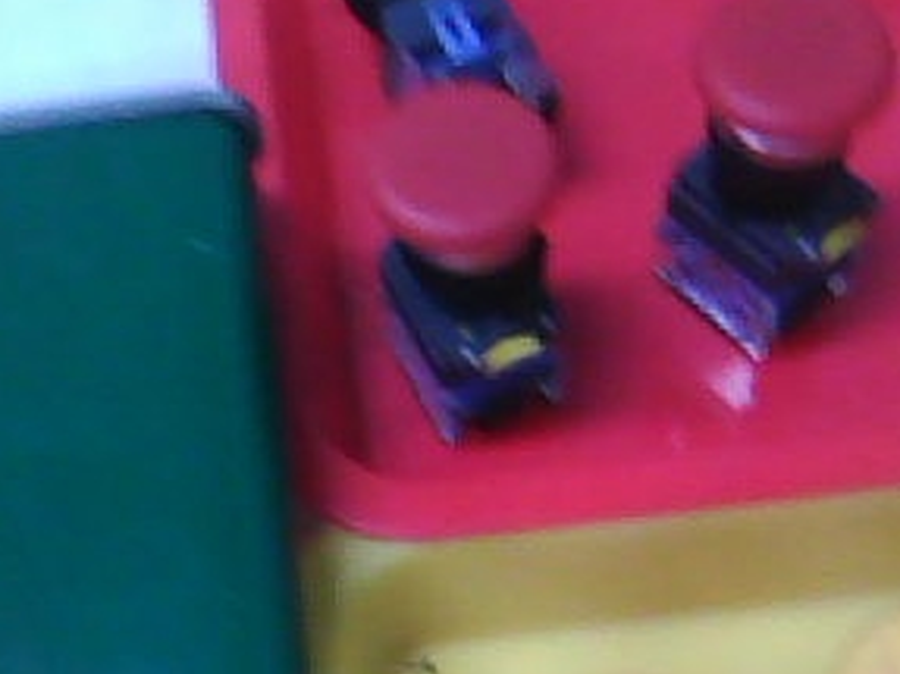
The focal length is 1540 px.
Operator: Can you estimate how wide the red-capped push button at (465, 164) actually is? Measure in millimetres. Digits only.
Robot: 36
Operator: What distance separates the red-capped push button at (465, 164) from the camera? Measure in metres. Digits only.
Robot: 0.297
